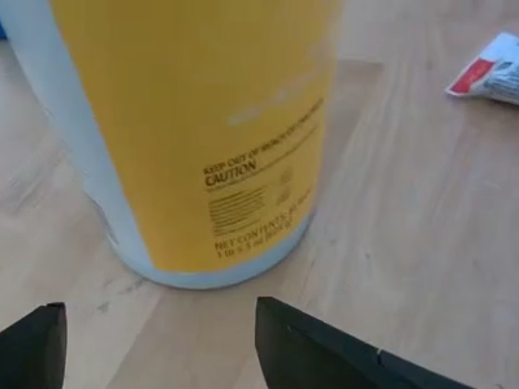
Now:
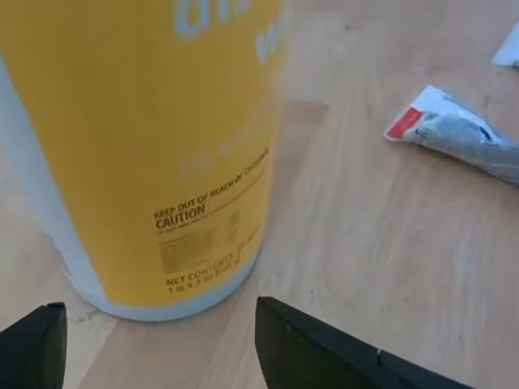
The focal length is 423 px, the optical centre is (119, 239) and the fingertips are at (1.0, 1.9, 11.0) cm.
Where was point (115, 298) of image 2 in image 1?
[161, 265]
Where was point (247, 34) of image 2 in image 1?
out of view
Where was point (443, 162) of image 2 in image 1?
[518, 116]
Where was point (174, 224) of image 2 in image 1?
[224, 181]
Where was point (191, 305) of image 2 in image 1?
[240, 271]
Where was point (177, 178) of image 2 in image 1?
[227, 130]
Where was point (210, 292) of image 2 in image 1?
[259, 258]
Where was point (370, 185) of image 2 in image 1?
[431, 144]
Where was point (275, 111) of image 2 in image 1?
[329, 60]
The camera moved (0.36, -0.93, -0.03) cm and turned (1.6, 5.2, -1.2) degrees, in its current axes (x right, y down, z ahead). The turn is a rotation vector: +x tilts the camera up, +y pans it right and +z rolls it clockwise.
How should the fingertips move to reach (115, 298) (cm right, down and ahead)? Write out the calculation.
Same point in image 1: (161, 265)
Lens distortion: small
Without the rotation = (161, 265) rotated by (-1.6, -5.2, 1.2) degrees = (122, 277)
Parallax in y = 277 - 298 = -21 px
Pixels from centre = 277 - 239 = 38 px
Depth = (focal length * move down - pixels from centre * move ahead) / parallax = (423 * (-0.93) - 38 * (-0.03)) / (-21) = (-393.39 - (-1.14)) / (-21) = -392.25 / (-21) = 18.7 cm
Right of the camera = (x - centre x) * depth / focal length = (115 - 119) * 18.7 / 423 = -0.2 cm
Down from the camera = (y - centre y) * depth / focal length = (298 - 239) * 18.7 / 423 = 2.6 cm
From the fingertips = (right, down, depth) - fingertips = (-0.2, 2.6, 18.7) - (1.0, 1.9, 11.0) = (-1.2, 0.7, 7.7) cm
Between the fingers? no
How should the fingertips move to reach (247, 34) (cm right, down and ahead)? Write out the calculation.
Same point in image 1: out of view, so can't triangulate
Depth: about 10.1 cm
Right of the camera = (x - centre x) * depth / focal length = (247 - 119) * 10.1 / 423 = 3.1 cm
Down from the camera = (y - centre y) * depth / focal length = (34 - 239) * 10.1 / 423 = -4.9 cm
From the fingertips = (right, down, depth) - fingertips = (3.1, -4.9, 10.1) - (1.0, 1.9, 11.0) = (2.1, -6.8, -0.9) cm
Between the fingers? no
